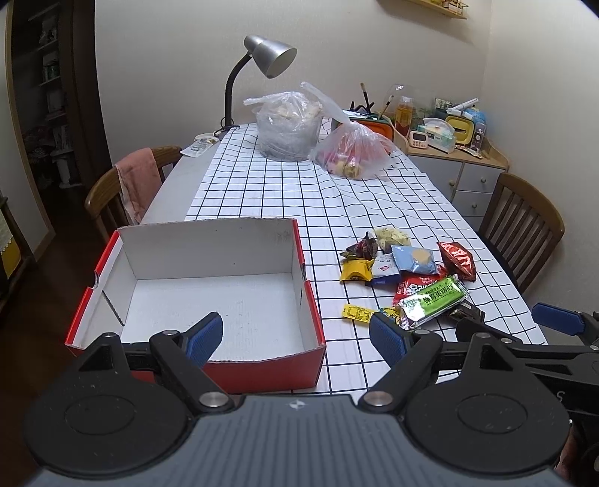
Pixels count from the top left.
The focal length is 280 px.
Does the point at x=398, y=275 sit beyond the 600mm mark from the camera?
nope
Does the yellow sachet at x=356, y=312 sit beyond the 300mm mark from the camera?
yep
Does the grey desk lamp at x=268, y=54 sit beyond the 2000mm mark from the camera?
nope
Does the red foil bag at x=459, y=260 sit beyond the 200mm mark from the camera?
yep
Does the blue packet at x=414, y=259 sit beyond the 1000mm mark from the camera?
nope
Does the green bar at x=434, y=302 sit beyond the 800mm mark from the camera?
nope
